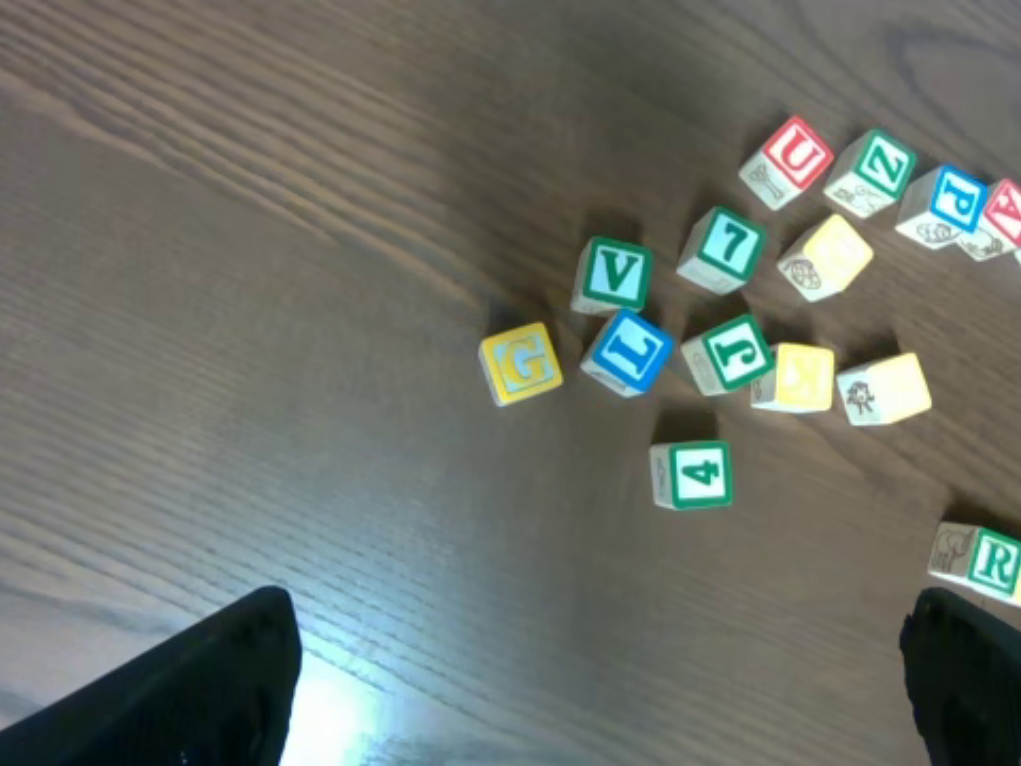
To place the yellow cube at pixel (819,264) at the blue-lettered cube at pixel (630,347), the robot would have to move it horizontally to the left in the image.
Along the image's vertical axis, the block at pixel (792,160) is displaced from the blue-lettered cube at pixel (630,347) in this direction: up.
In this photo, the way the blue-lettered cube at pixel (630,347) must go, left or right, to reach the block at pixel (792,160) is right.
